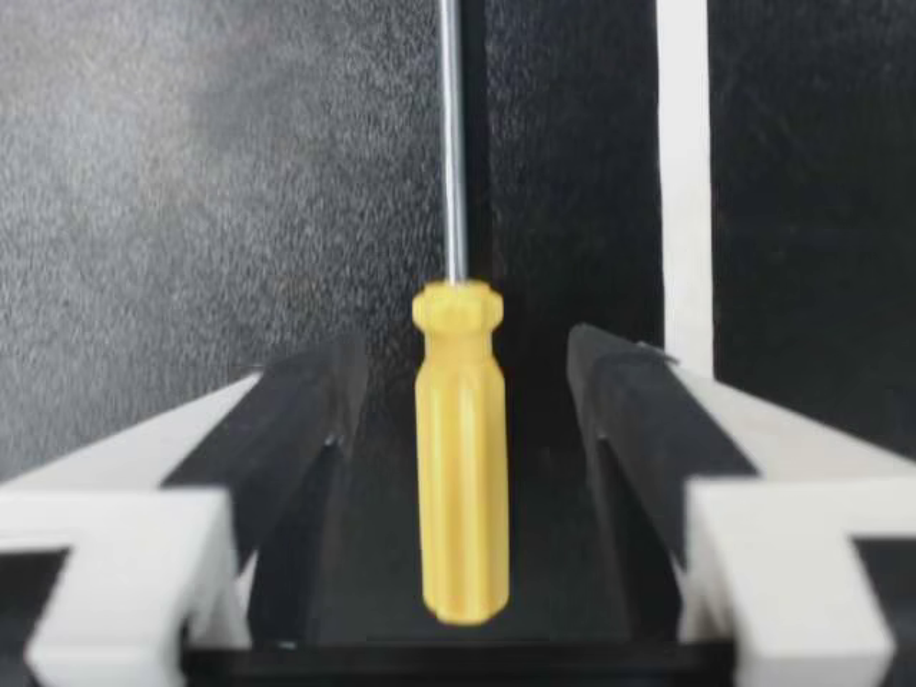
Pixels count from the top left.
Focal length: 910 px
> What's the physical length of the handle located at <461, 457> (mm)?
roughly 64 mm
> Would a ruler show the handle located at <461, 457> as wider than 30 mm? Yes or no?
no
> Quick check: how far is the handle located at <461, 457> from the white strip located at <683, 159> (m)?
roughly 0.070 m
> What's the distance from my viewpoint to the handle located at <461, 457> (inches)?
roughly 6.7 in
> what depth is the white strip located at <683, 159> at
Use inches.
roughly 6.8 in
